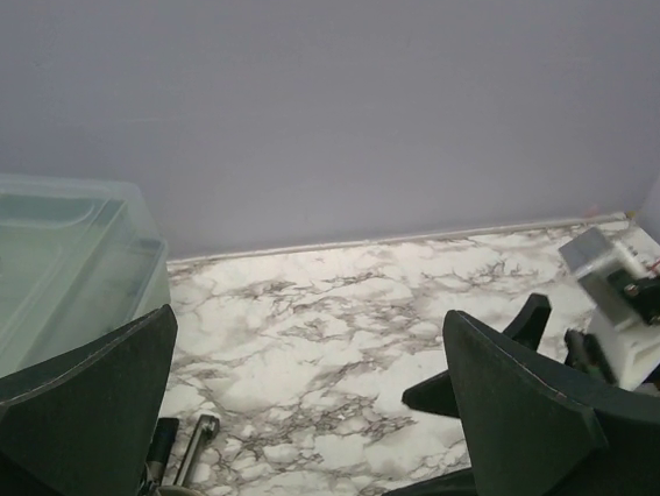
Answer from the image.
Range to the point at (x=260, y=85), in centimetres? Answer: Estimated at 60.1 cm.
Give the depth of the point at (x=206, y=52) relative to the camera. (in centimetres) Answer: 56.2 cm, roughly.
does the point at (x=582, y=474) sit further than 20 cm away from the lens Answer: Nope
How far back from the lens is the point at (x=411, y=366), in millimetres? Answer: Roughly 609 mm from the viewpoint.
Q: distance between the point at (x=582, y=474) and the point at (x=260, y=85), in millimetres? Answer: ~601 mm
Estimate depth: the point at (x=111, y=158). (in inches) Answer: Maybe 24.6 in.
